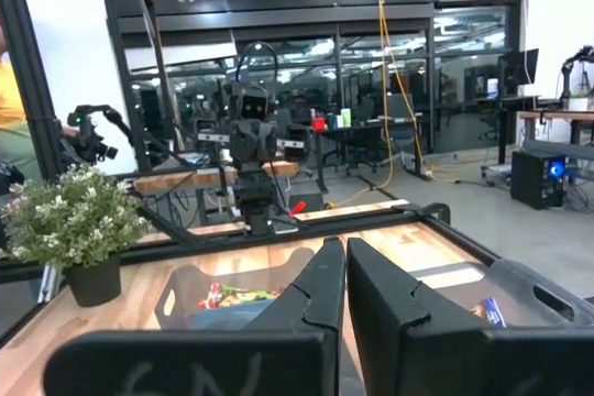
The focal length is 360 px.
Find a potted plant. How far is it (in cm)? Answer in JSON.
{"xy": [73, 221], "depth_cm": 49.1}
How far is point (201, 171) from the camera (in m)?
1.704
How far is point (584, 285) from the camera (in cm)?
204.2
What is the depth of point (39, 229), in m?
0.501
